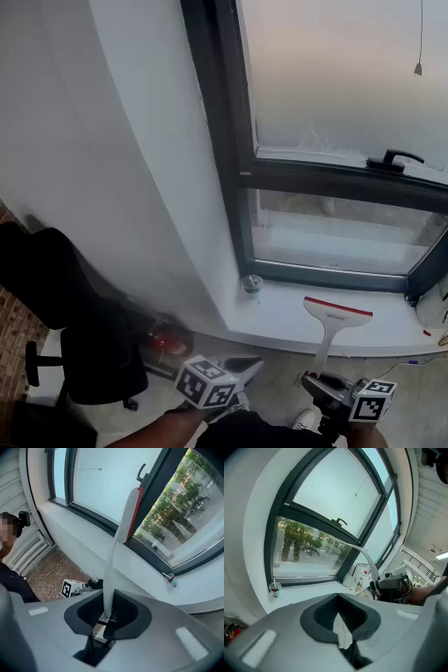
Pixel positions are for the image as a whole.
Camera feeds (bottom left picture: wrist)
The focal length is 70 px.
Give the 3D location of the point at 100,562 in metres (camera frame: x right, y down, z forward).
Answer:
(-0.094, 0.016, 0.533)

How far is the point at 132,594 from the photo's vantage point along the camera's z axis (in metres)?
0.089

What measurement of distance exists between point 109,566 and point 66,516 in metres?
0.875

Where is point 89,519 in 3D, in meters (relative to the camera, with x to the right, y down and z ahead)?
(-0.236, -0.415, 0.594)

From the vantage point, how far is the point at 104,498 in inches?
18.01

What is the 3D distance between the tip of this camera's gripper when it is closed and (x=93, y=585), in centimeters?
93.1

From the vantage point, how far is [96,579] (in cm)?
133.3

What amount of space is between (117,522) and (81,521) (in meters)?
0.372

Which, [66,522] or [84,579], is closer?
[66,522]

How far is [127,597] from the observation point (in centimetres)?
8.0

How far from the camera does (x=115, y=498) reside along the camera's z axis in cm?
41.7

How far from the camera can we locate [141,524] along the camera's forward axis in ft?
1.648

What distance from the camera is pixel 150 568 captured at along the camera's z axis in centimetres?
55.0

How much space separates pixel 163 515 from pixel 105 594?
0.601 metres

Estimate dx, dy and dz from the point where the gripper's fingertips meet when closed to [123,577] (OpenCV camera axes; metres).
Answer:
(0.093, 0.078, 0.367)

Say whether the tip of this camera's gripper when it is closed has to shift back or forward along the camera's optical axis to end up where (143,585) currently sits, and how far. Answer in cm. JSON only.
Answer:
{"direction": "forward", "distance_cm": 34.5}

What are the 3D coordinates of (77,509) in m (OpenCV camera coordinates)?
(-0.399, -0.585, 0.600)

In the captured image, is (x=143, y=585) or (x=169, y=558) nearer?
(x=143, y=585)

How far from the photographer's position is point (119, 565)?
475 mm

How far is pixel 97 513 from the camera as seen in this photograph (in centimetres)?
56.3

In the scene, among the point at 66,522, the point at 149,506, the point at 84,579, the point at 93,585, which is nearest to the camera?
the point at 149,506

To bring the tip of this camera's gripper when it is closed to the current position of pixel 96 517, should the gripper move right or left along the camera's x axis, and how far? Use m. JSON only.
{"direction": "left", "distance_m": 0.143}

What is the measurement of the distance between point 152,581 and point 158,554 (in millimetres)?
292

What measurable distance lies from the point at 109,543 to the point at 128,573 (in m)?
0.280

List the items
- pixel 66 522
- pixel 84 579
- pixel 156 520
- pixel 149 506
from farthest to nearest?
pixel 84 579, pixel 66 522, pixel 156 520, pixel 149 506

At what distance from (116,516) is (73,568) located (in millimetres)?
1442
